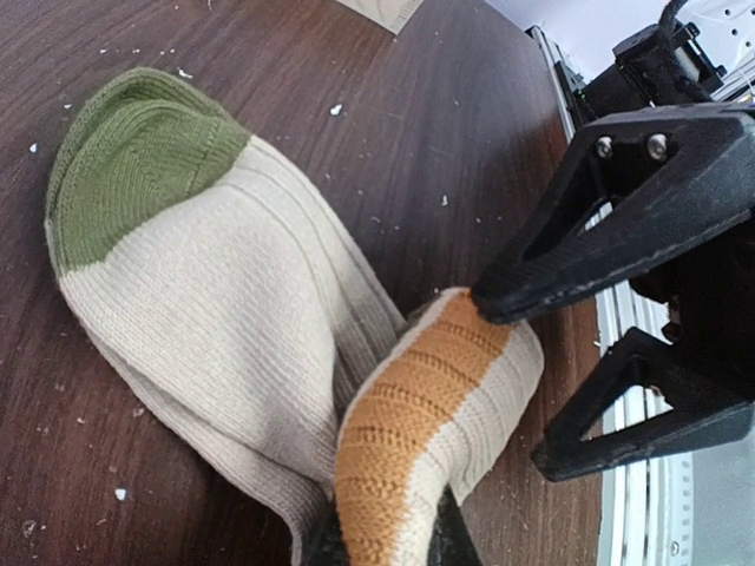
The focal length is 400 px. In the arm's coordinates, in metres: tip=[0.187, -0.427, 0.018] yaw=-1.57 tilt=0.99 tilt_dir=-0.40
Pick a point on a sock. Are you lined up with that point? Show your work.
Sock: at (431, 421)
Spot straight below the gripper: (392, 496)
Error right in the image ≈ -0.005 m (measured parallel to the ground, though from here the point appears right of the landing spot)
Error up in the image ≈ 0.018 m
Image right, in the arm's axes = (cos(yaw), sin(yaw)) = (cos(-1.57), sin(-1.57)) = (0.001, -1.000)
Image up, in the arm's axes = (-sin(yaw), cos(yaw)) = (1.000, 0.001)
Move = error right × image right + error up × image up = -0.005 × (0.001, -1.000) + 0.018 × (1.000, 0.001) = (0.018, 0.005) m
New position = tip + move = (0.187, -0.427) + (0.018, 0.005) = (0.205, -0.422) m
Distance to move = √(0.018² + 0.005²) = 0.019 m
Lined up (within 0.02 m)? 0.019 < 0.02, so yes
